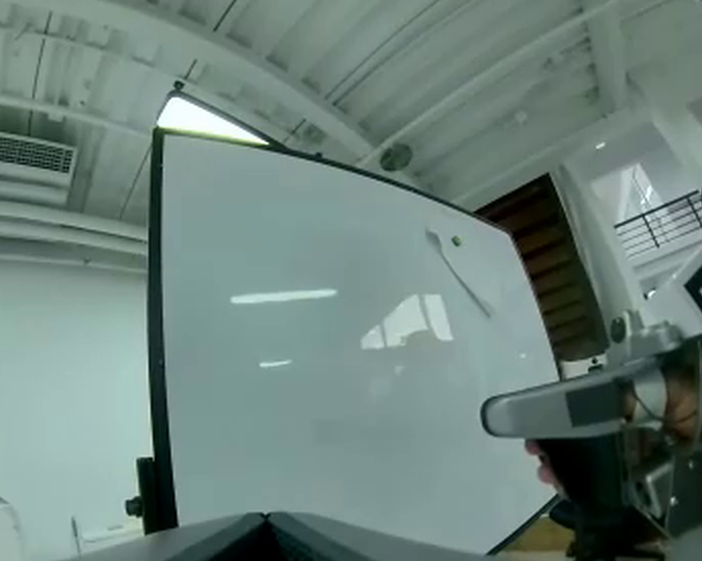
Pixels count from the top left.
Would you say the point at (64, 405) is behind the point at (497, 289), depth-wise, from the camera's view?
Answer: Yes.
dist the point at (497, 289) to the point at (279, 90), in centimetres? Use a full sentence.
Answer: Taking depth into account, the point at (497, 289) and the point at (279, 90) are 128.0 cm apart.
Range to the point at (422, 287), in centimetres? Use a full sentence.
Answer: The picture puts the point at (422, 287) at a depth of 68.6 cm.
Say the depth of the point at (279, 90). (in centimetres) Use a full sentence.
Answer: The depth of the point at (279, 90) is 140.5 cm.
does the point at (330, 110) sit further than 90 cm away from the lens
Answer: Yes.
